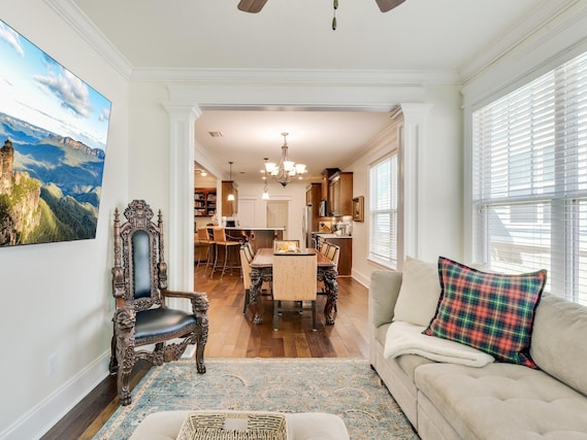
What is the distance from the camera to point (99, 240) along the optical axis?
2377mm

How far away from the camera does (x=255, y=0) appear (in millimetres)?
1502

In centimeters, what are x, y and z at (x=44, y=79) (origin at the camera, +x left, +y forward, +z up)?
(132, 159, 75)

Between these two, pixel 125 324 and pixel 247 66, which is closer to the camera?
pixel 125 324

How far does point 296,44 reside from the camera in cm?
244

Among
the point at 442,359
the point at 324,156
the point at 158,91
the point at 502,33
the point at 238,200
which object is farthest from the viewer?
the point at 238,200

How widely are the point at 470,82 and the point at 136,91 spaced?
3045 mm

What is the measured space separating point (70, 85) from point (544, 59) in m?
3.00

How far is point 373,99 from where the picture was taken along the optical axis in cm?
294

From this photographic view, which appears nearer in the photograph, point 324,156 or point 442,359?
point 442,359

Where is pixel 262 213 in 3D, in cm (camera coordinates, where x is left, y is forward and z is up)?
(112, 1103, 22)

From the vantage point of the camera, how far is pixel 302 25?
2187mm

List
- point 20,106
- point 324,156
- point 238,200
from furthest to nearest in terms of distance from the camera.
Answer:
point 238,200 > point 324,156 > point 20,106

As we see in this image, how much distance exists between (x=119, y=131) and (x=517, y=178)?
3.24 m

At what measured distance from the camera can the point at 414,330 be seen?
2.04m

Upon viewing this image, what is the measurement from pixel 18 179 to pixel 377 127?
4.24 m

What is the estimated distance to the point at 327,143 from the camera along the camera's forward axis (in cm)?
566

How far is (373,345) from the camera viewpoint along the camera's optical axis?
2.49 m

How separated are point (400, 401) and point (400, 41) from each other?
2.55 meters

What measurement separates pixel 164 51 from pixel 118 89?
54cm

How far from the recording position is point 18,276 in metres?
1.60

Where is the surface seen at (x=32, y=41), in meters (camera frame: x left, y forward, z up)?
(1.49, 1.70, 1.02)

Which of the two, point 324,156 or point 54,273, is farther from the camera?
point 324,156
